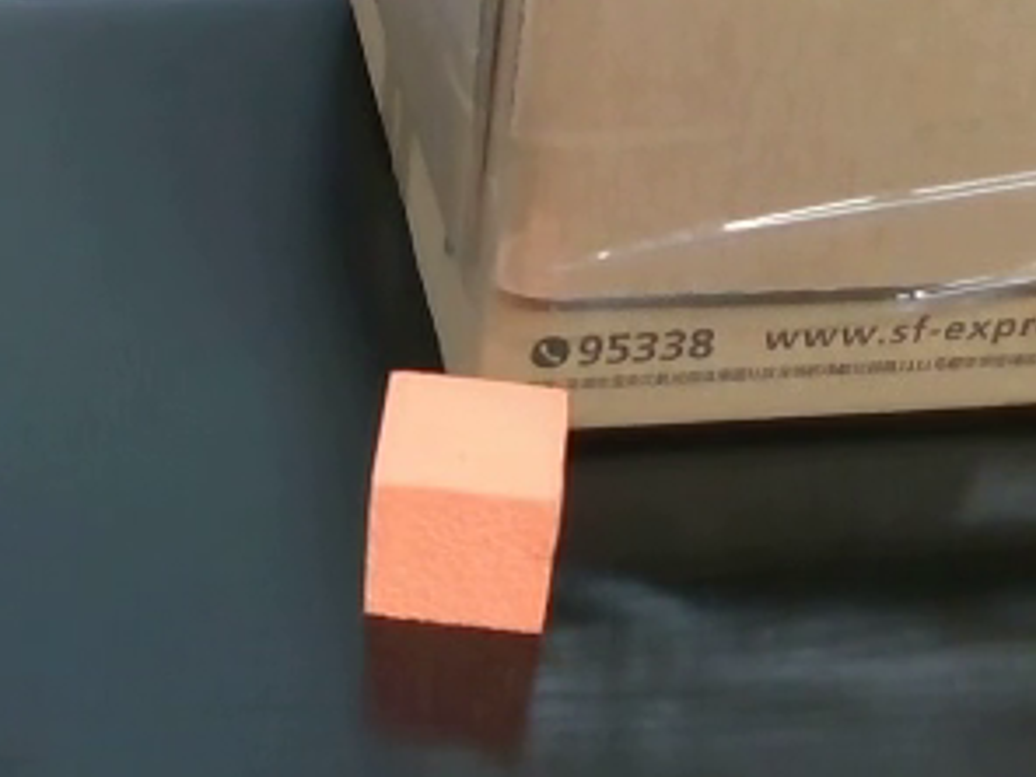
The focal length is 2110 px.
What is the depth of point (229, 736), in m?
0.410
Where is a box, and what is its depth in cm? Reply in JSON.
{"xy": [911, 75], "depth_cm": 41.8}
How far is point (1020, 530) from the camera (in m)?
0.459
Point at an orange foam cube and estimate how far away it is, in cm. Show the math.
Pixel: (467, 484)
Opposite edges: (451, 623), (480, 379)
Apparent size = sqrt((480 - 451)**2 + (623 - 379)**2) = 246 px
Physical size ~ 5.1 cm
Distance from the camera = focal length * physical size / apparent size = 2110 * 5.1 / 246 = 43.7 cm
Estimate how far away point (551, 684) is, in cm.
42.2
